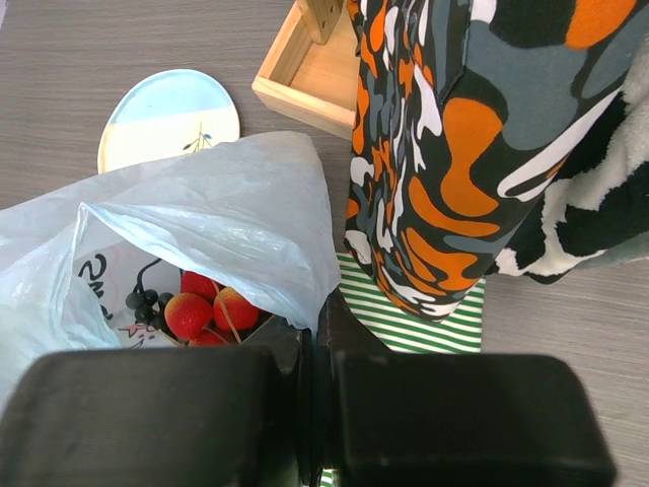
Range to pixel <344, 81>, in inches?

18.3 inches, roughly.

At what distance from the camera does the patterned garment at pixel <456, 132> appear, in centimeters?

13.4 centimeters from the camera.

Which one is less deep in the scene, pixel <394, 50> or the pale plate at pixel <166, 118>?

Pixel <394, 50> is the nearer one.

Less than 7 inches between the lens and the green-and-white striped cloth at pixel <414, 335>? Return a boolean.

false

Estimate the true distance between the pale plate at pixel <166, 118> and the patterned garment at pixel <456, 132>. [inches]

Somewhere around 18.8 inches.

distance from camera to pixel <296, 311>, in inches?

The camera is 4.3 inches from pixel <296, 311>.

